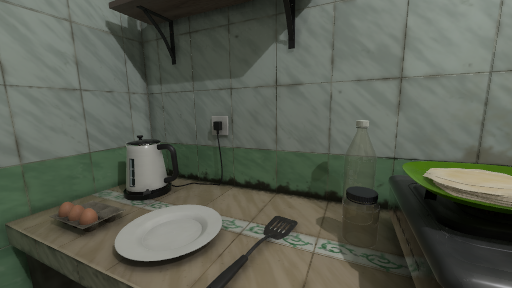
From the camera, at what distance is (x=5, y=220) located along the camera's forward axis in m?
0.671

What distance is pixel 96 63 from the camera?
0.881 metres

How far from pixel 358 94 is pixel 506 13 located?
1.230 ft

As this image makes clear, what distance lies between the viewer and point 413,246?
382 mm

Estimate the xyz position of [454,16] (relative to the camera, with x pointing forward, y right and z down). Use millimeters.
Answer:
(579, 537, -345)

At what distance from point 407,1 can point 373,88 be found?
0.250m

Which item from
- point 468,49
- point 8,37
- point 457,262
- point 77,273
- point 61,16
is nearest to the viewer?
point 457,262

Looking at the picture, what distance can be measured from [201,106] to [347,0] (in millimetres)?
677

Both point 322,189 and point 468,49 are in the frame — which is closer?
point 468,49

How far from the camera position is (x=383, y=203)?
723 millimetres

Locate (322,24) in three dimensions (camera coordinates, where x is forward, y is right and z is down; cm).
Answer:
(71.6, 22.2, -40.0)

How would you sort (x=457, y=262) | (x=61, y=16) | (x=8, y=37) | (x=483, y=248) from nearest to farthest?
(x=457, y=262) < (x=483, y=248) < (x=8, y=37) < (x=61, y=16)

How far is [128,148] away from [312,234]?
0.726 metres

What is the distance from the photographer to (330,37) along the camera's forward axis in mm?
712

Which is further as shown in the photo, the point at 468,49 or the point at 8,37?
the point at 8,37

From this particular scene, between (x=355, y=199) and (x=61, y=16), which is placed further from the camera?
(x=61, y=16)

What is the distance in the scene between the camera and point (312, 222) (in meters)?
0.644

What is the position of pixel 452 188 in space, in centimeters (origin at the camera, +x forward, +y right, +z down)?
(38.2, 35.1, 7.9)

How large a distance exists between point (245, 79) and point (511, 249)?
2.628 feet

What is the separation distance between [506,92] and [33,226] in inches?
54.64

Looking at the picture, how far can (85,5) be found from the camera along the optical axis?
2.742ft

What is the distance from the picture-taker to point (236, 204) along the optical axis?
774 millimetres

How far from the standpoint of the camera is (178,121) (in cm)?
104.7
